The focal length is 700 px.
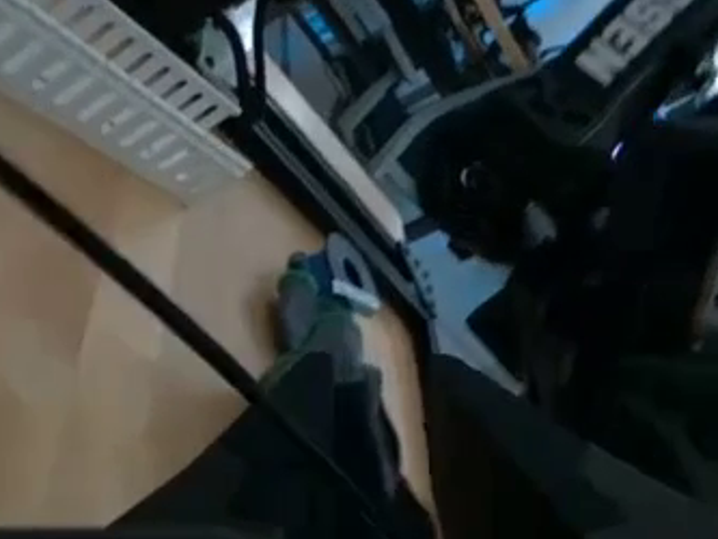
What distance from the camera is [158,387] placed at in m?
0.33

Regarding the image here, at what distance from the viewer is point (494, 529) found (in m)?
0.08

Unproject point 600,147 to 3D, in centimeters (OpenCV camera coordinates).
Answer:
(9.9, -5.0, 29.5)

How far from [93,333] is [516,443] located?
266 mm

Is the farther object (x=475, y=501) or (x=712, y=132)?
(x=712, y=132)

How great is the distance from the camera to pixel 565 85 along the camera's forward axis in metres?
0.31

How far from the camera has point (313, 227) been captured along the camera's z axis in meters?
0.58

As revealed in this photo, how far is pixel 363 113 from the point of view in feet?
7.46

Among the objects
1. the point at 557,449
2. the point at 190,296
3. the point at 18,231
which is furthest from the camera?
the point at 190,296

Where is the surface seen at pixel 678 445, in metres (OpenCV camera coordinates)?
(0.082, 0.046, 0.187)

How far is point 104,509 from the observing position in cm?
27.0

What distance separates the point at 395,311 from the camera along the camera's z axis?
0.66 metres

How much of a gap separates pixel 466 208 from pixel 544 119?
5.0 centimetres

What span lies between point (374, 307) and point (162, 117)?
224mm

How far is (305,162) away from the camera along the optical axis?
57.5 centimetres

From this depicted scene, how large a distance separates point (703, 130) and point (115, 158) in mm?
289

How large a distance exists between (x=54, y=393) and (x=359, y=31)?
8.096ft

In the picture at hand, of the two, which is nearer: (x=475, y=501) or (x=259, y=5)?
(x=475, y=501)

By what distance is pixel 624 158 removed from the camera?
0.636 ft

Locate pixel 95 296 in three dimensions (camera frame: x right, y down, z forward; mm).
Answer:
(-122, 12, 316)

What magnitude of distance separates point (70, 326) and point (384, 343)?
34.7 cm

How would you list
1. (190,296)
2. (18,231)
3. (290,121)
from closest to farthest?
(18,231) < (190,296) < (290,121)

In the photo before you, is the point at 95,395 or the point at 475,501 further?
the point at 95,395
